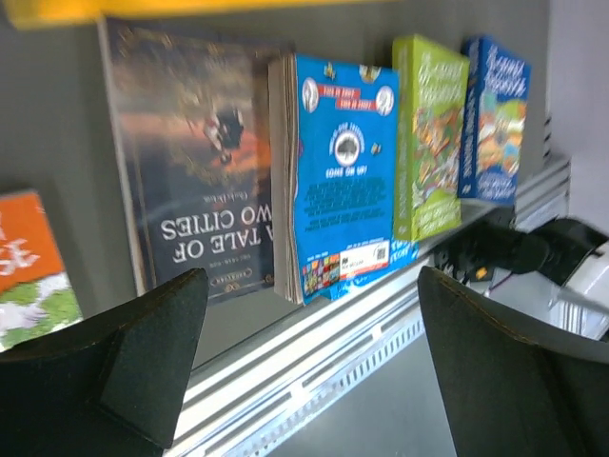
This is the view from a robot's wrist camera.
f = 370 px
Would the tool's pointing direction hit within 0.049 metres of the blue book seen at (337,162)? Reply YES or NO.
NO.
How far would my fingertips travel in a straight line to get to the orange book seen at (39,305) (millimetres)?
195 millimetres.
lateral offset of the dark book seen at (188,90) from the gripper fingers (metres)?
Left: 0.09 metres.
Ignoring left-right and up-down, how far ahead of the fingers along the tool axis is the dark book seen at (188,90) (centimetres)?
16 centimetres.
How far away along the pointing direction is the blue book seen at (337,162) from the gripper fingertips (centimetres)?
17 centimetres.
